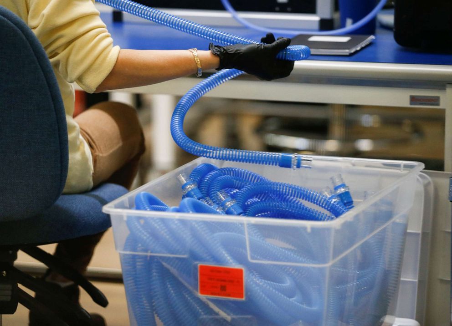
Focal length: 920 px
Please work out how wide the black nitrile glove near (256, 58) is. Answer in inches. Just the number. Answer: 3.2
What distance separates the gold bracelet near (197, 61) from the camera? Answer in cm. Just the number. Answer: 197.1
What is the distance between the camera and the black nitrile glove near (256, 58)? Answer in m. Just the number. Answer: 1.952
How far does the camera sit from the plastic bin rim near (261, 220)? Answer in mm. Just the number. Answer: 1704
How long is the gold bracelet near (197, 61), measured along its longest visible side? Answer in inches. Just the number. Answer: 2.5
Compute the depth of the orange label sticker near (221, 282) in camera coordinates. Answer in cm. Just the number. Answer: 175.5
